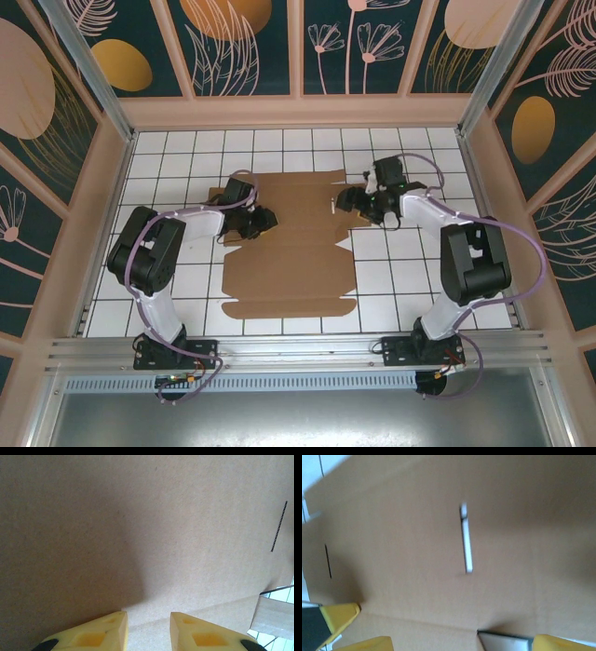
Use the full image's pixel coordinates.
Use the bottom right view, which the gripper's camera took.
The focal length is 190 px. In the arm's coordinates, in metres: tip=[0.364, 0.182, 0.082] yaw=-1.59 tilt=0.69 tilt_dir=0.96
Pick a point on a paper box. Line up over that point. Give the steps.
Paper box: pixel (414, 582)
Spot straight below the gripper: (513, 609)
Error right in the image ≈ -0.109 m
Error up in the image ≈ 0.015 m
Image right, in the arm's axes = (cos(yaw), sin(yaw)) = (cos(-1.59), sin(-1.59)) = (-0.019, -1.000)
Image up, in the arm's axes = (-sin(yaw), cos(yaw)) = (1.000, -0.019)
Move = error right × image right + error up × image up = -0.109 × (-0.019, -1.000) + 0.015 × (1.000, -0.019) = (0.017, 0.109) m
Target = tip + move = (0.364, 0.182) + (0.017, 0.109) = (0.381, 0.291) m
Distance to move = √(0.017² + 0.109²) = 0.110 m
Lined up already (within 0.02 m)? 0.110 ≥ 0.02, so no
